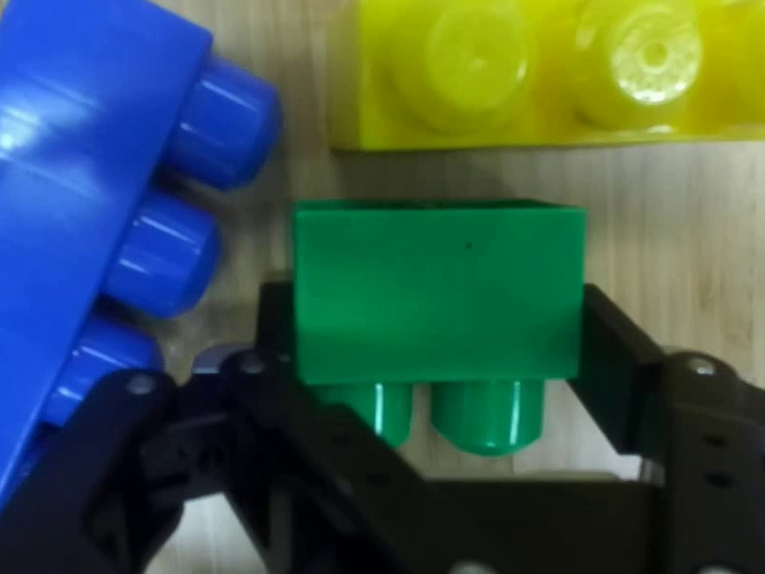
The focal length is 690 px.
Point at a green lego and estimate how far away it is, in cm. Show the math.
Pixel: (438, 284)
Opposite edges: (296, 328), (579, 328)
Apparent size = 579 - 296 = 283 px
Actual size ≈ 5.9 cm
Distance = focal length · actual size / apparent size = 690 · 5.9 / 283 = 14.4 cm
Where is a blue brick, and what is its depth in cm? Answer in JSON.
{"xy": [105, 99], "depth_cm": 13.7}
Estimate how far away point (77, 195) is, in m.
0.139
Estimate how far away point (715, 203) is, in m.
0.184
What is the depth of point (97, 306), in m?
0.160
